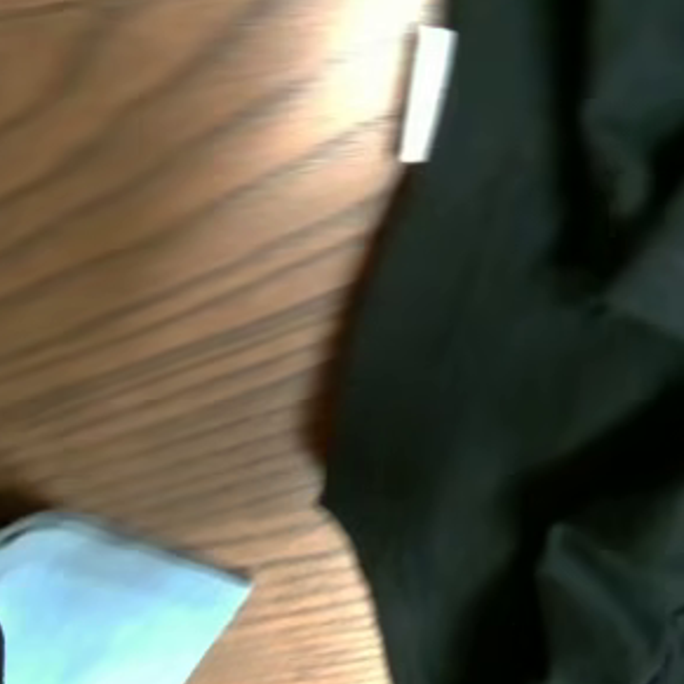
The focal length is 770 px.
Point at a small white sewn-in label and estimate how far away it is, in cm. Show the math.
Pixel: (436, 38)
Edges: (415, 160), (437, 26)
Apparent size = √((437 - 415)² + (160 - 26)²) = 136 px
Real size ≈ 2.6 cm
Depth = focal length × real size / apparent size = 770 × 2.6 / 136 = 14.7 cm
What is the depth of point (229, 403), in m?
0.181
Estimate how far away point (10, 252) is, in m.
0.161
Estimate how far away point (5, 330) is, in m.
0.168
